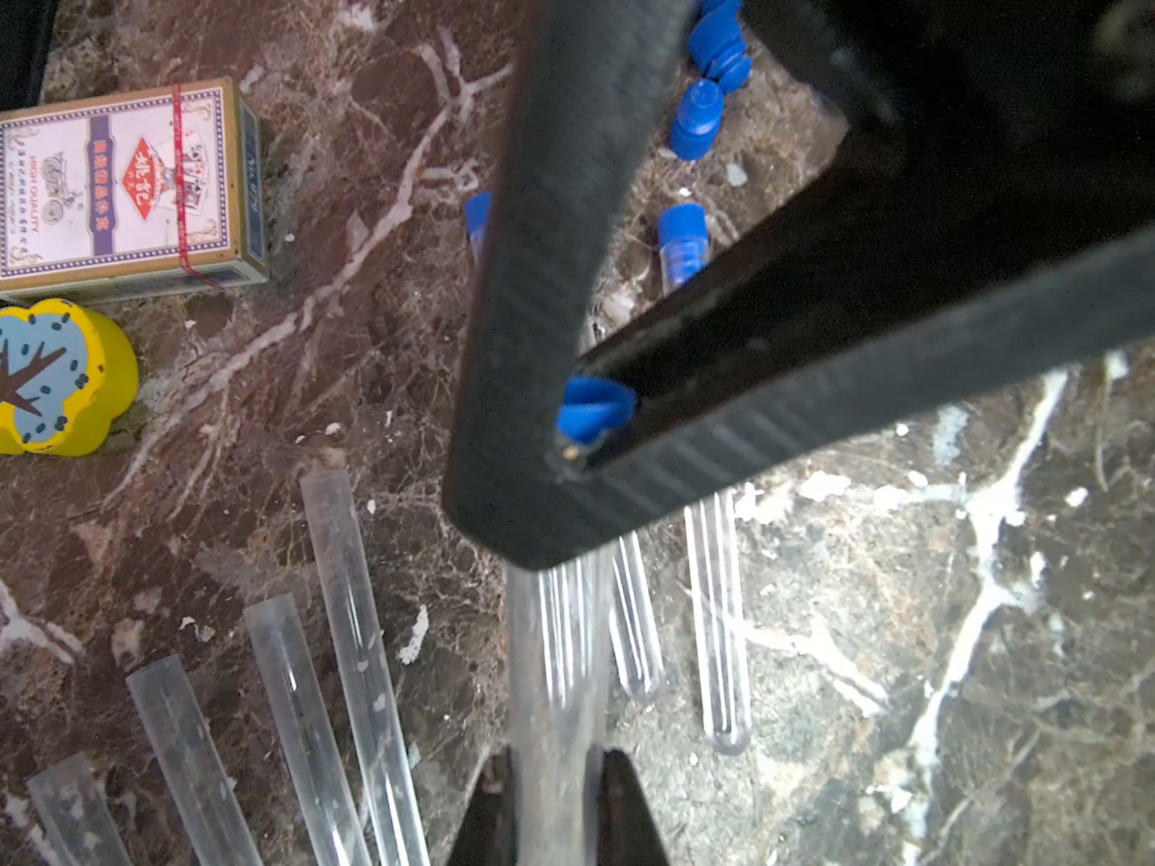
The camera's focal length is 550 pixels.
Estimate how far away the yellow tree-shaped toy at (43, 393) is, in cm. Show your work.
Real size ≈ 4.9 cm
Edges: (41, 452), (47, 298)
Apparent size = sqrt((47 - 41)^2 + (452 - 298)^2) = 154 px
Depth = focal length * real size / apparent size = 550 * 4.9 / 154 = 17.5 cm
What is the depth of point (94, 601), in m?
0.193
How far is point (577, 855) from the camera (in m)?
0.090
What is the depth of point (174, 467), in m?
0.193
